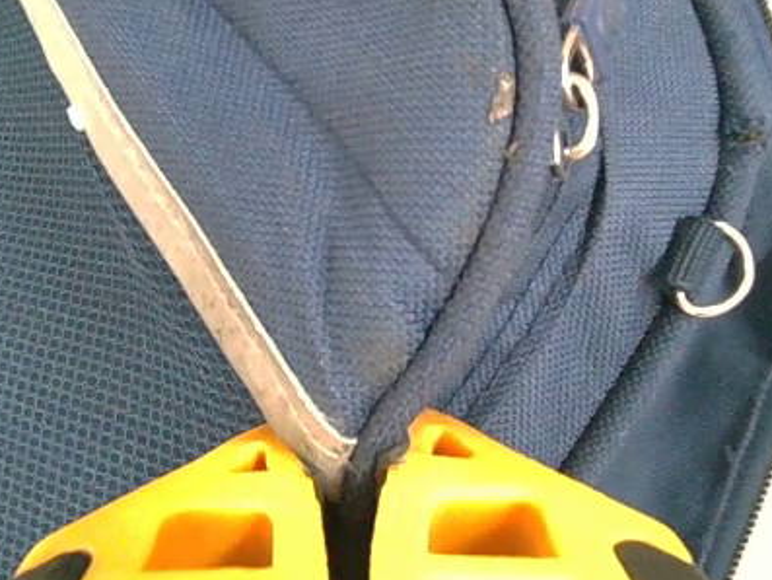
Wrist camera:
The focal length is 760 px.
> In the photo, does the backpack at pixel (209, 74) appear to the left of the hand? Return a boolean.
True
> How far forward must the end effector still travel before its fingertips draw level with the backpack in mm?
31
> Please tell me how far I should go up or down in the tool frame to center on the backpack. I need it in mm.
39 up
